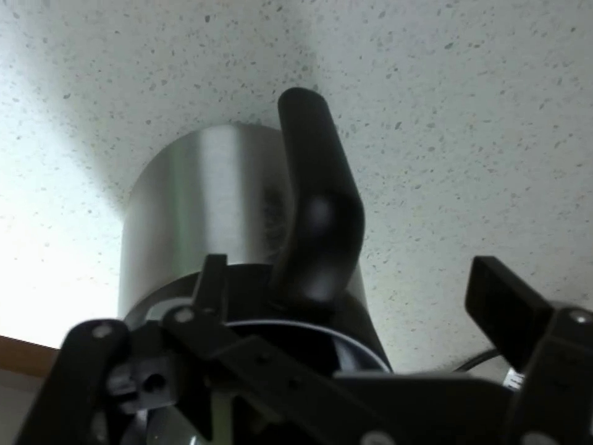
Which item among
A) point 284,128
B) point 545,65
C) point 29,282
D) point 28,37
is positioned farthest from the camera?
point 29,282

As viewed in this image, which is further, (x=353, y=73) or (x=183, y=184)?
(x=353, y=73)

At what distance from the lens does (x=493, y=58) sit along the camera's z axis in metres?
0.302

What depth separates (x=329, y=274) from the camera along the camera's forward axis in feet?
0.548

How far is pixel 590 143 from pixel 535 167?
3.9 cm

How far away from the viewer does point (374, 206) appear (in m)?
0.353

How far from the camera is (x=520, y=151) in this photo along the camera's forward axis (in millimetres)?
344

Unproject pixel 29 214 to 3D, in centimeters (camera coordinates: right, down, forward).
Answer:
(-19.2, -0.6, 31.3)

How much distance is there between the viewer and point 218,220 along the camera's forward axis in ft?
0.728

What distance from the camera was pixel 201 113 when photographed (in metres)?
0.292

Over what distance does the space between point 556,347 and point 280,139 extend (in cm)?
21.8

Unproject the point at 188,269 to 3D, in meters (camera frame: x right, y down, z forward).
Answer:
(-0.049, 0.021, 0.202)

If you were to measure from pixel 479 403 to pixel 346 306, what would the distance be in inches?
3.93

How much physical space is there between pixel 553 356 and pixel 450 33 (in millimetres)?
243

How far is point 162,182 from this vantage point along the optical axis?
26.8 centimetres

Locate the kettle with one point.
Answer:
(197, 204)

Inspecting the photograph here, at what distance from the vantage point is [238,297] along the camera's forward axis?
176mm
